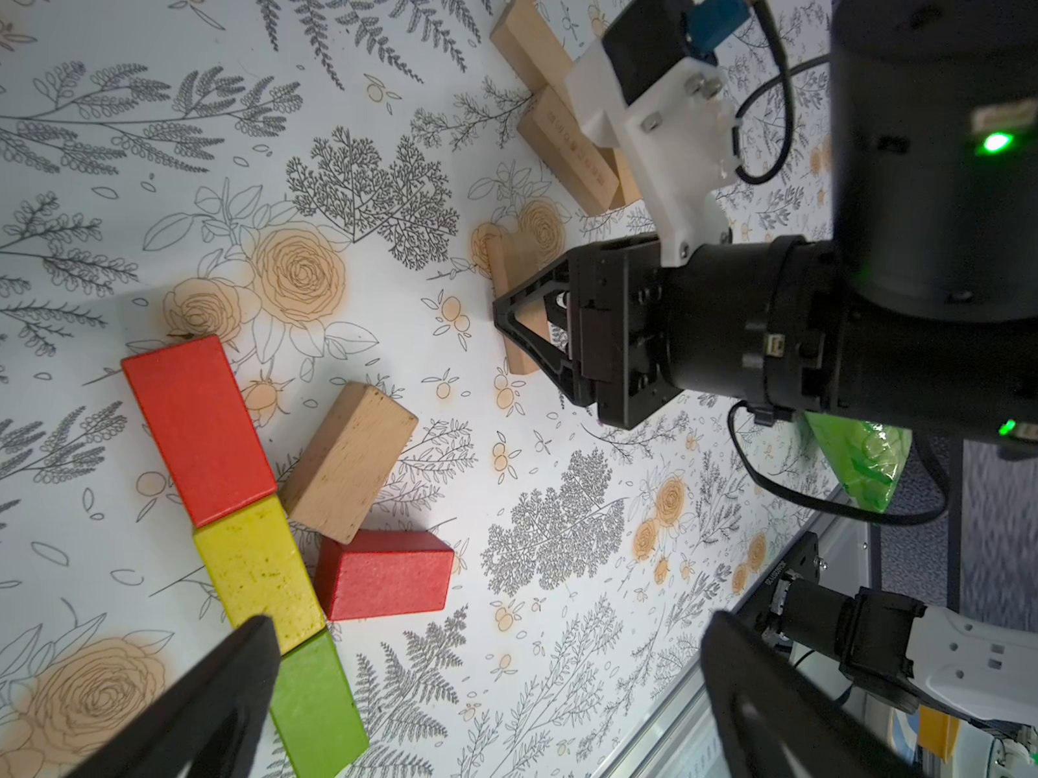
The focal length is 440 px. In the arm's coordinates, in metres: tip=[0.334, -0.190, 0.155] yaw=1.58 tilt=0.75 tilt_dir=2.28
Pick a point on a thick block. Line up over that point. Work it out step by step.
Thick block: at (314, 711)
Going straight down, the gripper lands at: (334, 512)
Gap right in the picture ≈ -0.008 m
Gap up in the picture ≈ -0.077 m
Picture right, in the arm's axes = (cos(yaw), sin(yaw)) = (cos(1.58), sin(1.58)) = (-0.009, 1.000)
Picture up, in the arm's axes = (-sin(yaw), cos(yaw)) = (-1.000, -0.009)
Move = gap right × picture right + gap up × picture up = -0.008 × (-0.009, 1.000) + (-0.077) × (-1.000, -0.009) = (0.077, -0.007) m
Goal = tip + move = (0.334, -0.190) + (0.077, -0.007) = (0.411, -0.197) m
Distance to move = √(0.077² + (-0.007)²) = 0.077 m
Already lined up (within 0.02 m)? 0.077 ≥ 0.02, so no
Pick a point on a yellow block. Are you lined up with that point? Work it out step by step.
Yellow block: at (250, 552)
Going straight down, the gripper lands at: (334, 512)
Gap right in the picture ≈ -0.032 m
Gap up in the picture ≈ -0.009 m
Picture right, in the arm's axes = (cos(yaw), sin(yaw)) = (cos(1.58), sin(1.58)) = (-0.009, 1.000)
Picture up, in the arm's axes = (-sin(yaw), cos(yaw)) = (-1.000, -0.009)
Move = gap right × picture right + gap up × picture up = -0.032 × (-0.009, 1.000) + (-0.009) × (-1.000, -0.009) = (0.009, -0.032) m
Goal = tip + move = (0.334, -0.190) + (0.009, -0.032) = (0.343, -0.222) m
Distance to move = √(0.009² + (-0.032)²) = 0.033 m
Lined up (within 0.02 m)? 0.033 ≥ 0.02, so no
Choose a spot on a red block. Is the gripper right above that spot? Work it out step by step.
Red block: at (185, 387)
Going straight down, the gripper lands at: (334, 512)
Gap right in the picture ≈ -0.052 m
Gap up in the picture ≈ 0.049 m
Picture right, in the arm's axes = (cos(yaw), sin(yaw)) = (cos(1.58), sin(1.58)) = (-0.009, 1.000)
Picture up, in the arm's axes = (-sin(yaw), cos(yaw)) = (-1.000, -0.009)
Move = gap right × picture right + gap up × picture up = -0.052 × (-0.009, 1.000) + 0.049 × (-1.000, -0.009) = (-0.049, -0.052) m
Goal = tip + move = (0.334, -0.190) + (-0.049, -0.052) = (0.285, -0.242) m
Distance to move = √((-0.049)² + (-0.052)²) = 0.071 m
Lined up (within 0.02 m)? 0.071 ≥ 0.02, so no
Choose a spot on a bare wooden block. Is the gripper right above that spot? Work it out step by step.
Bare wooden block: at (548, 128)
Going straight down, the gripper lands at: (334, 512)
Gap right in the picture ≈ 0.124 m
Gap up in the picture ≈ 0.188 m
Picture right, in the arm's axes = (cos(yaw), sin(yaw)) = (cos(1.58), sin(1.58)) = (-0.009, 1.000)
Picture up, in the arm's axes = (-sin(yaw), cos(yaw)) = (-1.000, -0.009)
Move = gap right × picture right + gap up × picture up = 0.124 × (-0.009, 1.000) + 0.188 × (-1.000, -0.009) = (-0.189, 0.122) m
Goal = tip + move = (0.334, -0.190) + (-0.189, 0.122) = (0.145, -0.068) m
Distance to move = √((-0.189)² + 0.122²) = 0.225 m
Lined up (within 0.02 m)? 0.225 ≥ 0.02, so no
